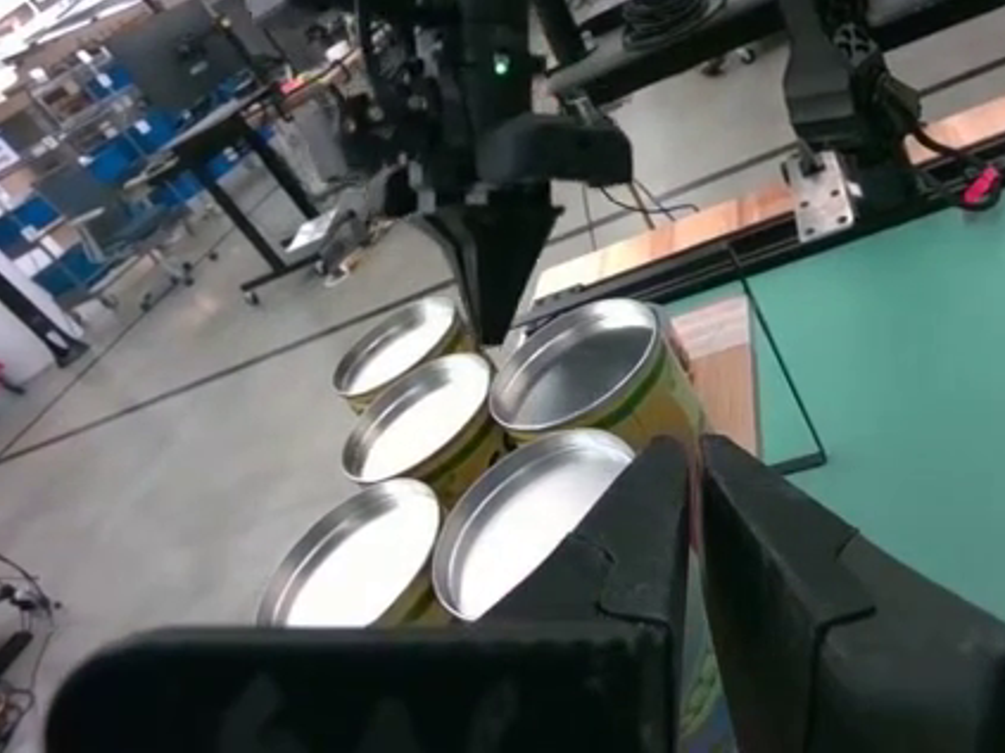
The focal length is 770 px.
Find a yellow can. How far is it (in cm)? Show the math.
Position in the image: (426, 435)
Edges: (382, 481), (490, 377)
Size in pixels = √((490 − 382)² + (481 − 377)²) = 150 px
Real size ≈ 5.5 cm
Depth = focal length × real size / size in pixels = 770 × 5.5 / 150 = 28.2 cm
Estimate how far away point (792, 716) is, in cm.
6.4
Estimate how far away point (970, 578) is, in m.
0.404
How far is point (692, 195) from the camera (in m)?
2.972
